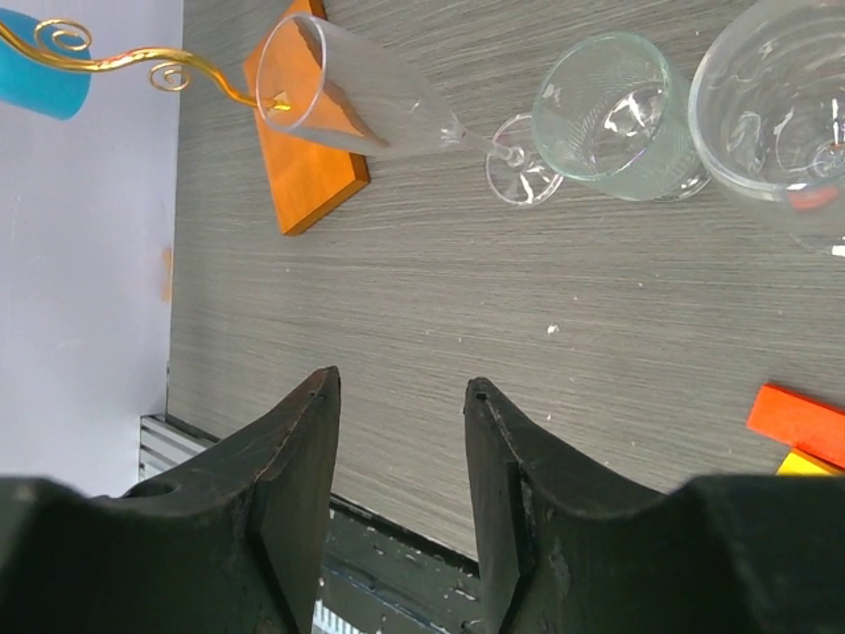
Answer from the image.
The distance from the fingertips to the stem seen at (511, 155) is 0.307 m.
